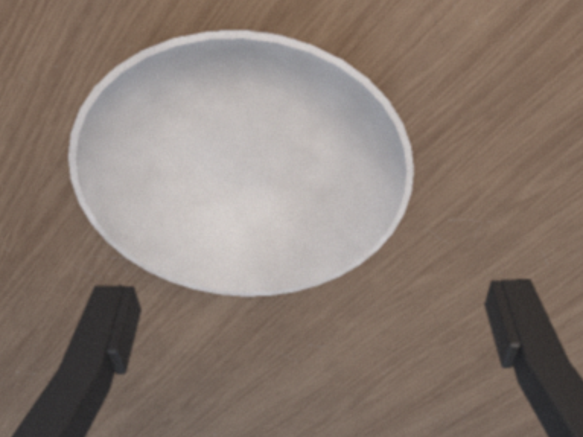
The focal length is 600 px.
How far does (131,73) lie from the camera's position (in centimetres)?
24.8

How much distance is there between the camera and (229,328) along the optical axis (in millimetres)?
419

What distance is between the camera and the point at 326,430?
51.4cm

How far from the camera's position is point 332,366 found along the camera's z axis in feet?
1.478

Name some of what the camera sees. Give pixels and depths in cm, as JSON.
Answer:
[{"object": "bowl", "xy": [241, 163], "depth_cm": 31.5}]

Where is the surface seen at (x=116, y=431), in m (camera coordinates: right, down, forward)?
(-0.143, 0.173, 0.514)

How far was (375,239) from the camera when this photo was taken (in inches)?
11.87

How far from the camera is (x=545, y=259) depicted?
372 millimetres

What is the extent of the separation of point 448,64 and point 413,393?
28.7 cm

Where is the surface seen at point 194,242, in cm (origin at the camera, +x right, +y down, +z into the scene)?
(-5.2, 1.3, 32.7)

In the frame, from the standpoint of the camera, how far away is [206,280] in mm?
325

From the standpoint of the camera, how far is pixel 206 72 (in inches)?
10.90
